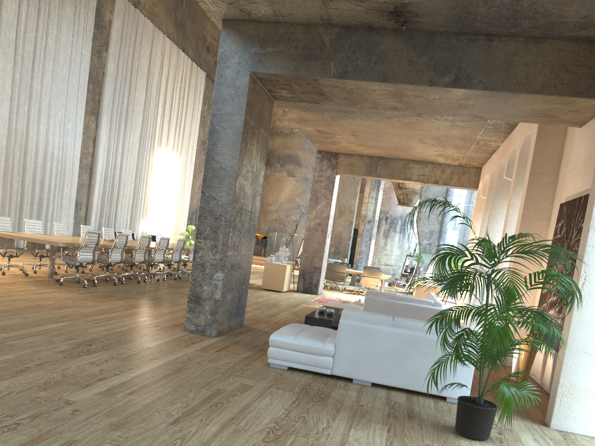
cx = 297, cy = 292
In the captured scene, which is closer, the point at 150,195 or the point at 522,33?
the point at 522,33

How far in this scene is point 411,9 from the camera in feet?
17.2

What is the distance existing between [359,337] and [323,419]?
1342 millimetres

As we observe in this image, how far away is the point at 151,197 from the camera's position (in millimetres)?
21091

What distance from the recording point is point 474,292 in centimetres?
1130

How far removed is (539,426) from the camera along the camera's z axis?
458 centimetres

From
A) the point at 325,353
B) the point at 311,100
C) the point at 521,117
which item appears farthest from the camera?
the point at 311,100

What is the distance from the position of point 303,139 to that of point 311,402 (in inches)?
972

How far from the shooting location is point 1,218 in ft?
30.9

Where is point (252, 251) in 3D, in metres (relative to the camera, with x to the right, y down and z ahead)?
(-0.65, -0.58, 7.37)

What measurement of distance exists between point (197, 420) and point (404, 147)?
9.75 meters

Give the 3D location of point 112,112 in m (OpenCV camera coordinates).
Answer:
(-6.39, -6.21, 17.64)

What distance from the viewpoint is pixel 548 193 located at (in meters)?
7.14

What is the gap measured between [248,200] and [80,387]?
3686mm

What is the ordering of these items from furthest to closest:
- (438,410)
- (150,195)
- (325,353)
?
(150,195)
(325,353)
(438,410)

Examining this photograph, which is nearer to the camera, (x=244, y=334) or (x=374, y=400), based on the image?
(x=374, y=400)

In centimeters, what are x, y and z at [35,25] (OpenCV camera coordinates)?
(-700, -710, 1362)

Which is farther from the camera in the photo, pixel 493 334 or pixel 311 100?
pixel 311 100

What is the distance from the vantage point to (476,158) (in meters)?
11.9

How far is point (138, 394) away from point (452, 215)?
41.9 meters

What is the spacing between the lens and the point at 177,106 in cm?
2198

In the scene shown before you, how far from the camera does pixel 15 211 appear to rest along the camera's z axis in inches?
552

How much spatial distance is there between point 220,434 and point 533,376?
495cm
